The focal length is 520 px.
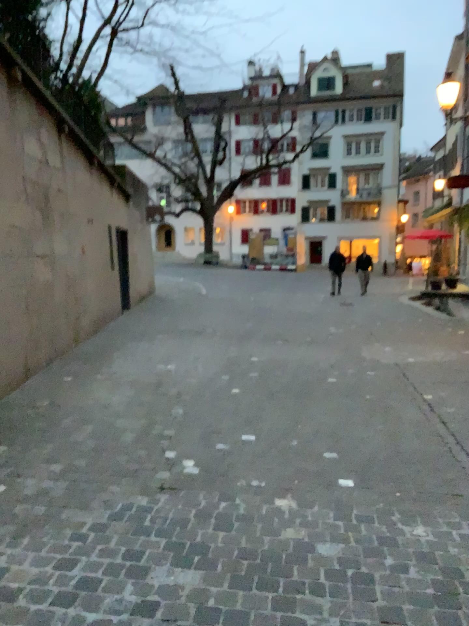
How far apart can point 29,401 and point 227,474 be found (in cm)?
215

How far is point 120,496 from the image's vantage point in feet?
9.30

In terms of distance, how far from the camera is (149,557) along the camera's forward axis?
7.55ft

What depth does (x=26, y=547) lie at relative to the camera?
7.69 feet

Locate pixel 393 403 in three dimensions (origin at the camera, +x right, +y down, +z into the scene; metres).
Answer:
(1.43, 0.87, 4.67)

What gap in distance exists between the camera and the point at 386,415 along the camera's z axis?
14.3 ft

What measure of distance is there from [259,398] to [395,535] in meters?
2.28

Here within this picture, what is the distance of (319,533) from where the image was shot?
8.31ft

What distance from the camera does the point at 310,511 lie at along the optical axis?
274 cm

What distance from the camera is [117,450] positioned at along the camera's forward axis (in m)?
3.46

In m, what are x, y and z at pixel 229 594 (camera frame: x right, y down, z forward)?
(-0.02, 1.15, 2.09)

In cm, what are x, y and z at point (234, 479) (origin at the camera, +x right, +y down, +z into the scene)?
(1, 103, 310)

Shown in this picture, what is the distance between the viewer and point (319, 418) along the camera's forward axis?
4.25 m

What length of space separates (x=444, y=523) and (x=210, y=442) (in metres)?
1.60

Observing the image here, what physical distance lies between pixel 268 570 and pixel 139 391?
110 inches

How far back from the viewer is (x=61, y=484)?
296 centimetres

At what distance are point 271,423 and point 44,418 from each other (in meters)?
1.76
